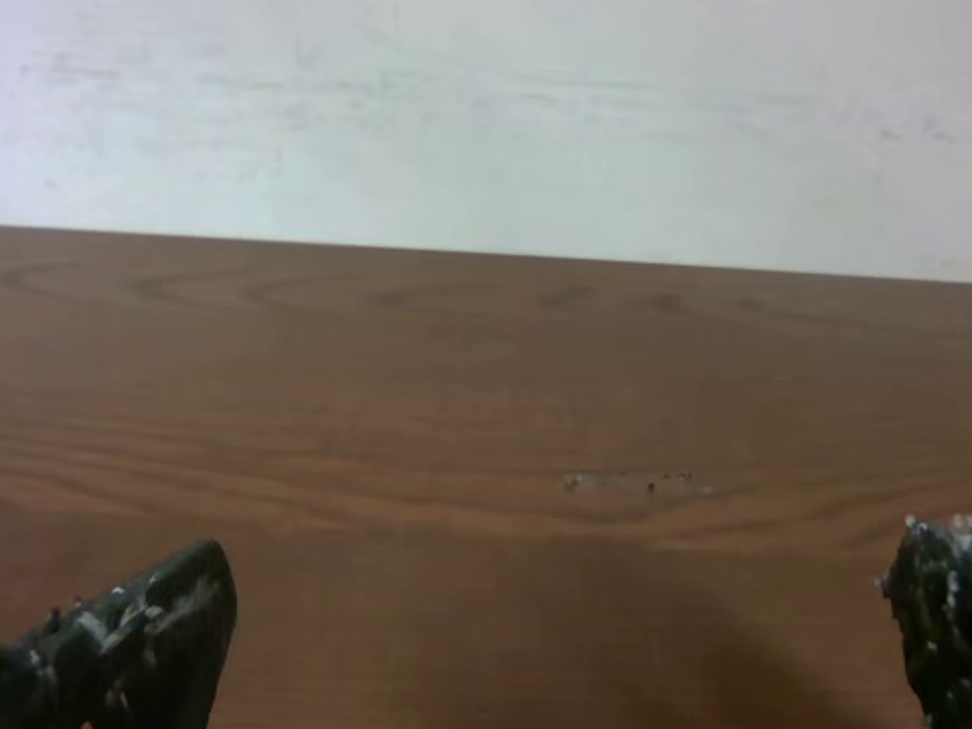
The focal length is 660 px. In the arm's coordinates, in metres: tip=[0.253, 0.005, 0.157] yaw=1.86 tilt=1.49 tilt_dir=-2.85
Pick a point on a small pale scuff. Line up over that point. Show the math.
Small pale scuff: pixel (632, 482)
Going straight down, the gripper lands: below the picture
Error right in the picture ≈ 0.054 m
Error up in the picture ≈ 0.219 m
Picture right, in the arm's axes = (cos(yaw), sin(yaw)) = (cos(1.86), sin(1.86)) = (-0.285, 0.958)
Picture up, in the arm's axes = (-sin(yaw), cos(yaw)) = (-0.958, -0.285)
Move = error right * picture right + error up * picture up = 0.054 * (-0.285, 0.958) + 0.219 * (-0.958, -0.285) = (-0.225, -0.011) m
Goal = tip + move = (0.253, 0.005) + (-0.225, -0.011) = (0.028, -0.006) m
Distance to move = sqrt((-0.225)^2 + (-0.011)^2) = 0.225 m
Lined up already (within 0.02 m)? 0.225 >= 0.02, so no
